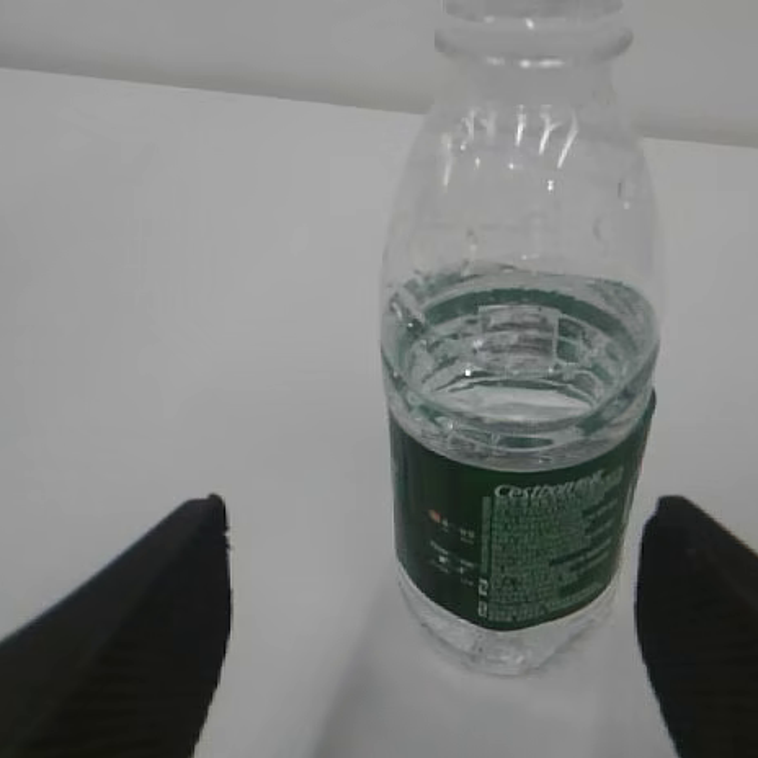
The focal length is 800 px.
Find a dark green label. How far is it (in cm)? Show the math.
Position in the image: (508, 548)
Edge pixels: (396, 528), (628, 513)
Apparent size = sqrt((628 - 396)**2 + (528 - 513)**2) = 232 px
True size ~ 5.6 cm
Depth = focal length * true size / apparent size = 800 * 5.6 / 232 = 19.3 cm
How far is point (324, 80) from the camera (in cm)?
52.7
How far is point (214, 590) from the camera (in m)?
0.110
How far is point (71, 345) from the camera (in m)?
0.328
